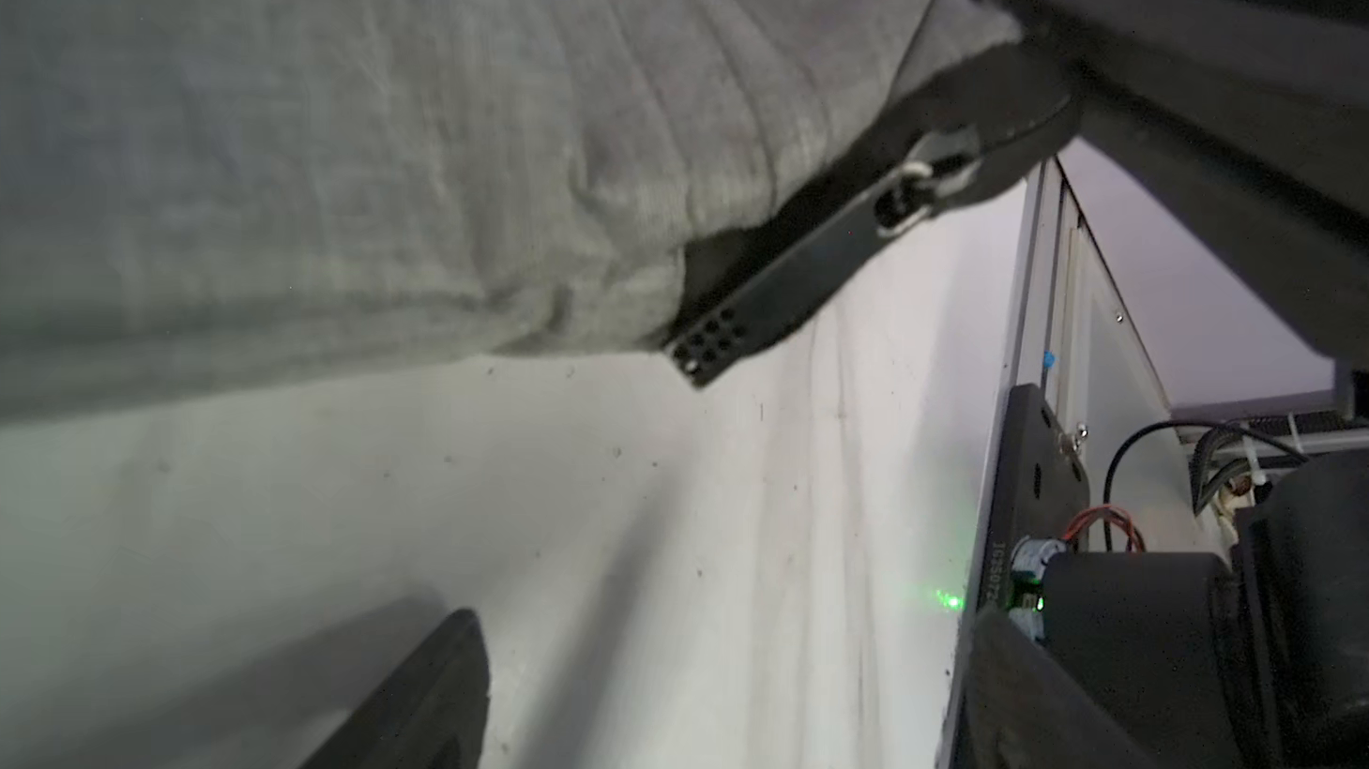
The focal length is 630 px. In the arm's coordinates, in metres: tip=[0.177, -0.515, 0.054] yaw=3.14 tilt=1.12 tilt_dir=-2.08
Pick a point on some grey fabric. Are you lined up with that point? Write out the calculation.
Grey fabric: at (342, 37)
Where the gripper would land, going straight down: (609, 639)
Gap right in the image ≈ -0.070 m
Gap up in the image ≈ 0.061 m
Image right, in the arm's axes = (cos(yaw), sin(yaw)) = (cos(3.14), sin(3.14)) = (-1.000, 0.002)
Image up, in the arm's axes = (-sin(yaw), cos(yaw)) = (-0.002, -1.000)
Move = gap right × image right + gap up × image up = -0.070 × (-1.000, 0.002) + 0.061 × (-0.002, -1.000) = (0.070, -0.061) m
Goal = tip + move = (0.177, -0.515) + (0.070, -0.061) = (0.247, -0.576) m
Distance to move = √(0.070² + (-0.061)²) = 0.093 m
Lined up (within 0.02 m)? 0.093 ≥ 0.02, so no
